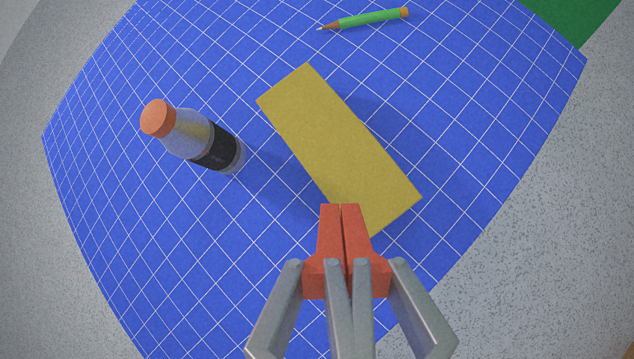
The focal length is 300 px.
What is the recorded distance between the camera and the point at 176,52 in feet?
1.274

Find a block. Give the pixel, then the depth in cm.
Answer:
[337, 148], 25.1 cm

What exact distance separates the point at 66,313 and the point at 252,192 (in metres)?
1.725

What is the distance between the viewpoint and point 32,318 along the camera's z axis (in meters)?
1.204

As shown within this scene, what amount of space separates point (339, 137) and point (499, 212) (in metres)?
0.813

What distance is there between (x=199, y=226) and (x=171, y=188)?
0.066m

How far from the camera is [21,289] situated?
49.99 inches

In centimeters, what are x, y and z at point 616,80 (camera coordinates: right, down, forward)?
(130.1, -43.1, 76.5)

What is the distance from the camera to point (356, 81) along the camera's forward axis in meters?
0.321

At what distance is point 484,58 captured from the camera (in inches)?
11.57

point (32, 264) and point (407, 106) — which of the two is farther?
point (32, 264)

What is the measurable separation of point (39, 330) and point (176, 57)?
2.167 metres

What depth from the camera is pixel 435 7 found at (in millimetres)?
317

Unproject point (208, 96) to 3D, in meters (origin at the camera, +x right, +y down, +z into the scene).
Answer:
(-0.141, -0.107, 0.359)

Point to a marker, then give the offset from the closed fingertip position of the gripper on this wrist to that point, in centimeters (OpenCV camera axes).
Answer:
[367,18], offset (4.8, -21.4, 15.5)

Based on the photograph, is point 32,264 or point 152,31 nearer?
point 152,31

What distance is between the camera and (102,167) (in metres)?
0.384

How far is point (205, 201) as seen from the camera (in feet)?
1.095

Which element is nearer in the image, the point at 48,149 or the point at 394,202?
the point at 394,202

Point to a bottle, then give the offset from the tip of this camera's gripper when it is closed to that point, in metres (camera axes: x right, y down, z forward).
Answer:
[193, 137], offset (-0.117, -0.056, 0.071)
